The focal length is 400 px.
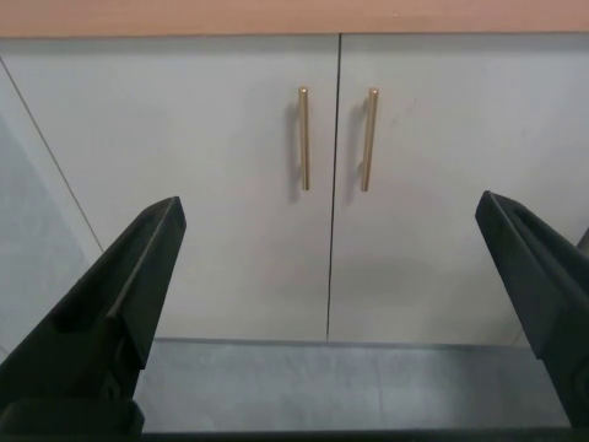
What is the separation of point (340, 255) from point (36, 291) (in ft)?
1.511

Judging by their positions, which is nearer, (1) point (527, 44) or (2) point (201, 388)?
(1) point (527, 44)

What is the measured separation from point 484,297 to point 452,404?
0.961 feet

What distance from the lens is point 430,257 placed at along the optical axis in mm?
649

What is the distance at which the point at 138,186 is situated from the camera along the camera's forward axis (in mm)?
576

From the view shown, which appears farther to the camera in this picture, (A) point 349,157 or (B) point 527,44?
(A) point 349,157

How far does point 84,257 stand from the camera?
689 mm

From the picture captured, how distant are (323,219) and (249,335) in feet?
1.242

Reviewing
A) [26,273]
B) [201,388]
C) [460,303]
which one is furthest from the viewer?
[201,388]

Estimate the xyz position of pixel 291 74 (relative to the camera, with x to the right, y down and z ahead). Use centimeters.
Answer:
(-0.4, -16.4, 44.5)

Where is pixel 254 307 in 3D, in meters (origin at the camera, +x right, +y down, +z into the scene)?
(-0.078, 0.169, 0.776)

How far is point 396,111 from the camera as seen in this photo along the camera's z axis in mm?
470

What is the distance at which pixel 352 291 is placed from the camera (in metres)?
0.726

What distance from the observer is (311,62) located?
1.423 feet

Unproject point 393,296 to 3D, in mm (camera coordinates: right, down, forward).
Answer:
(183, 140, 731)

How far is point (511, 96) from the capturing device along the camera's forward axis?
446 mm

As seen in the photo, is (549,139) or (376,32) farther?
(549,139)

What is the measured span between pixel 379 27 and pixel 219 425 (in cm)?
80.2

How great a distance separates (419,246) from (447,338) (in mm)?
304

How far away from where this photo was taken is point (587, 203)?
0.546 meters

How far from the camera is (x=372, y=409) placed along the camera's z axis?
850 millimetres

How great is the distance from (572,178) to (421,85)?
0.259 meters

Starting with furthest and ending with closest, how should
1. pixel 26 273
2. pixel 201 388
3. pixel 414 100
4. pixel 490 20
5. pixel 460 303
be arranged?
pixel 201 388, pixel 460 303, pixel 26 273, pixel 414 100, pixel 490 20
